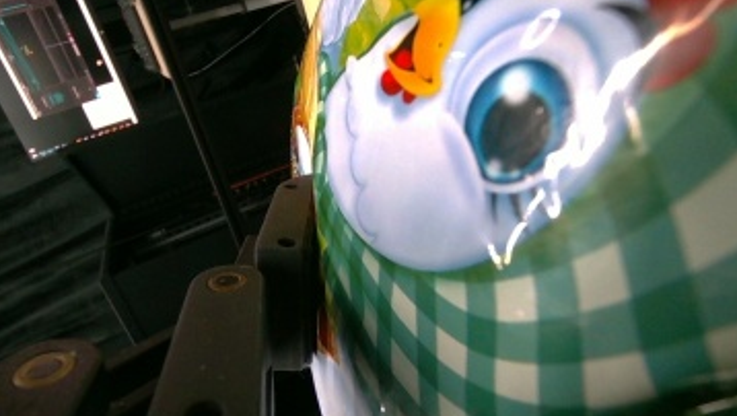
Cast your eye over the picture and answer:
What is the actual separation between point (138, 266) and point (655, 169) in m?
1.663

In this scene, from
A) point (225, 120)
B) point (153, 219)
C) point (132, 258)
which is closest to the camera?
point (132, 258)

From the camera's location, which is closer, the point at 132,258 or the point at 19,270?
the point at 132,258

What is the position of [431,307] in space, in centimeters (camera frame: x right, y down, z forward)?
(0.9, 1.5, 6.7)

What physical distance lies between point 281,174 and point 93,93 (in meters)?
0.825

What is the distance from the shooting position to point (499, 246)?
0.188 feet

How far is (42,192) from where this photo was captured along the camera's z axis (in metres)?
1.822

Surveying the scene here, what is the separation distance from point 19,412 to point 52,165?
218.1cm

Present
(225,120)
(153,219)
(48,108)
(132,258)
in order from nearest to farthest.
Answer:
(48,108)
(132,258)
(225,120)
(153,219)

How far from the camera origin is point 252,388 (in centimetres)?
6.2

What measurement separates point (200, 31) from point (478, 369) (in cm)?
207.1

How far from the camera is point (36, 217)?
1.833 meters

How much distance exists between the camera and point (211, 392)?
6.1 centimetres

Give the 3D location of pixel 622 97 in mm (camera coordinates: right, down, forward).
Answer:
(26, -11, 46)

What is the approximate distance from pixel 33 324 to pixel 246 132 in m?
1.289

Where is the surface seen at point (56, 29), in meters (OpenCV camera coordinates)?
(-0.999, -0.571, 1.396)

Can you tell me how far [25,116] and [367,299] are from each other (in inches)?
69.91

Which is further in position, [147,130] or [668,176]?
[147,130]

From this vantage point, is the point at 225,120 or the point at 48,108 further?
the point at 225,120

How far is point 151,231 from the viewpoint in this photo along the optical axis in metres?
1.982

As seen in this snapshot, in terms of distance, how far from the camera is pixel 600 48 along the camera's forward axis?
0.048 meters

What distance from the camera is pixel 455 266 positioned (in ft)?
0.205

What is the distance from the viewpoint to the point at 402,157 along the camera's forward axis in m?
0.070
